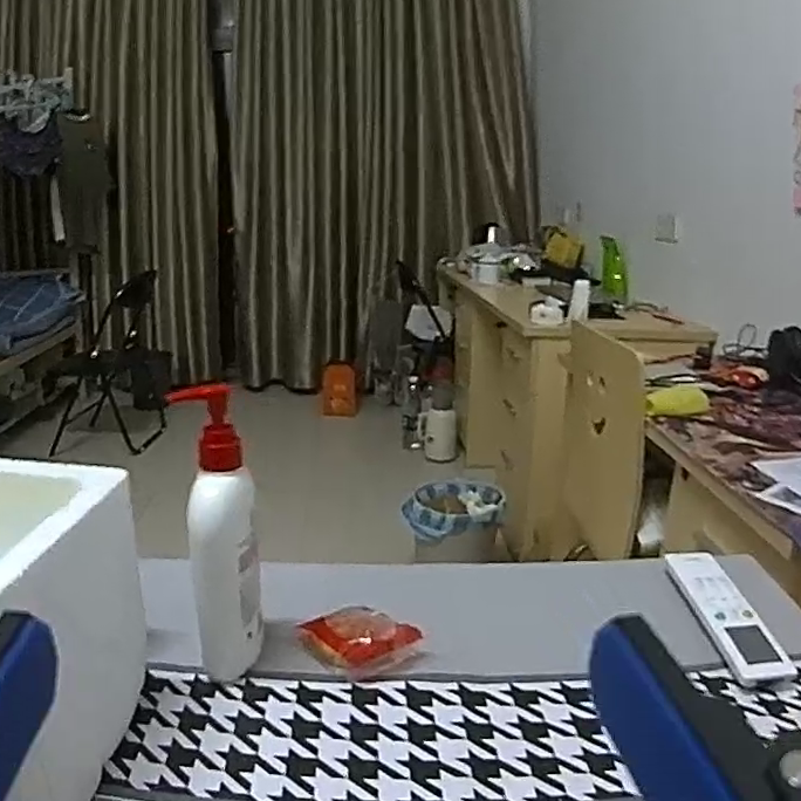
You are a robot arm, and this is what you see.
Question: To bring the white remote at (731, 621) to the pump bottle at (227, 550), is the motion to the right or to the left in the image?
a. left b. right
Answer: a

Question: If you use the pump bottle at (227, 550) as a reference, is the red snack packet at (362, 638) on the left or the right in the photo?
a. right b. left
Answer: a

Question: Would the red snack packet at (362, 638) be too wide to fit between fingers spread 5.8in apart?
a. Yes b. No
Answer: b

